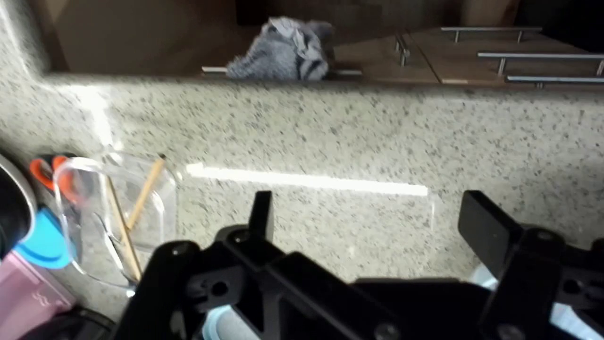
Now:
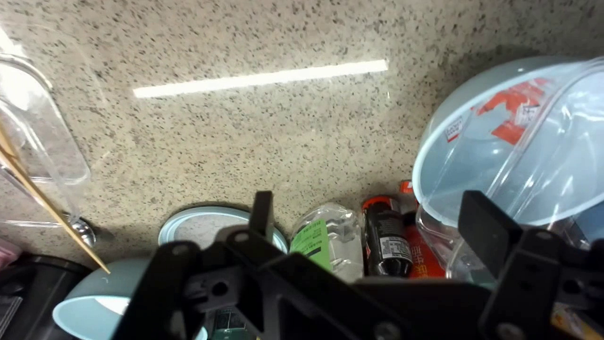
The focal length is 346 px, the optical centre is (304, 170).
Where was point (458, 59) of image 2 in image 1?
hidden
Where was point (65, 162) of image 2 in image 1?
[155, 237]
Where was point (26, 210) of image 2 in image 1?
[102, 269]
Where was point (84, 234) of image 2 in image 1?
hidden
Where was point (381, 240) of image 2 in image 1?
out of view
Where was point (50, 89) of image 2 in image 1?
[177, 185]
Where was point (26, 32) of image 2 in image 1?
[181, 146]
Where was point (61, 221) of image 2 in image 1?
hidden
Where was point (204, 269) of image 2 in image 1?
on the gripper
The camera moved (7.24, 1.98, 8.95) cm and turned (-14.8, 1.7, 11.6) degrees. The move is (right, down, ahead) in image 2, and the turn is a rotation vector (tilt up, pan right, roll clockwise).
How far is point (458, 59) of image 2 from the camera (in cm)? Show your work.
Match in image 1: hidden, so can't triangulate
Depth by eye ~ 31.3 cm
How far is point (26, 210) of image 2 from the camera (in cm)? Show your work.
Match in image 1: (102, 269)
Lens distortion: small
Corrected for the turn = (102, 269) rotated by (14.8, -1.7, -11.6) degrees = (114, 216)
Parallax in x = 114 - 26 = 88 px
Pixels from centre = 114 - 304 = -190 px
Depth = (focal length * move right - pixels from centre * move ahead) / parallax = (346 * 7.24 - (-190) * 8.95) / 88 = (2505.04 - (-1700.5)) / 88 = 4205.54 / 88 = 47.8 cm
